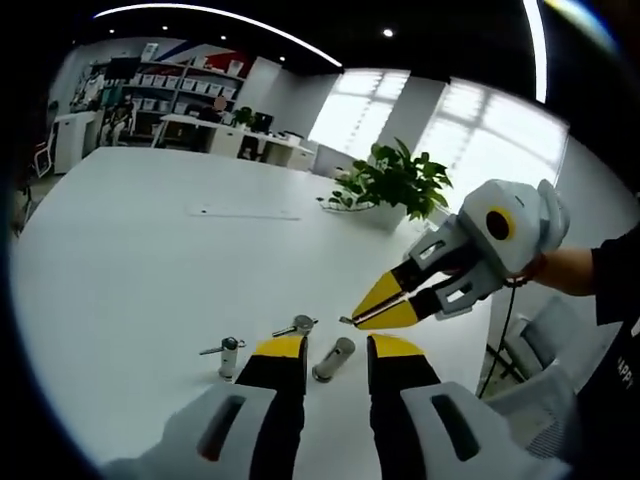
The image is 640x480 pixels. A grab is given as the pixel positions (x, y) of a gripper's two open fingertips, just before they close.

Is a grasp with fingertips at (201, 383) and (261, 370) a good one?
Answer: No

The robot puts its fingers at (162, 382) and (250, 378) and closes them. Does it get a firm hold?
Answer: No

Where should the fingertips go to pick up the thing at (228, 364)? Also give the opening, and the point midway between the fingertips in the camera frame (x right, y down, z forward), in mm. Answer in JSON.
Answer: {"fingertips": [[224, 333], [227, 390]], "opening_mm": 59, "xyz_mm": [-92, 100, 145]}

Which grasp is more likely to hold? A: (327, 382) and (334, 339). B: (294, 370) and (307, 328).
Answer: A

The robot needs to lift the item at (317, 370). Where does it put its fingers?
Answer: [[332, 344], [338, 376]]

